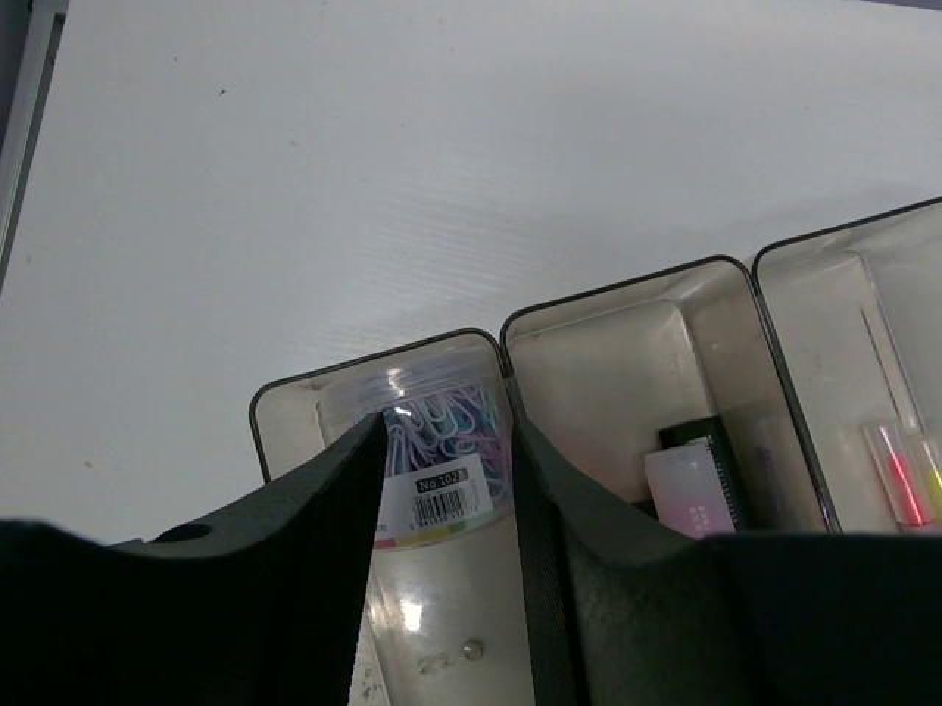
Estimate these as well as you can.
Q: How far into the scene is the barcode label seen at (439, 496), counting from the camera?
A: 0.168 m
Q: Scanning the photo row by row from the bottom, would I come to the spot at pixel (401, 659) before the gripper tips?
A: yes
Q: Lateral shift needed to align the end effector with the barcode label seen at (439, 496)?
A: 0.003 m left
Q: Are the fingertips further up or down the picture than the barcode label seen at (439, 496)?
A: up
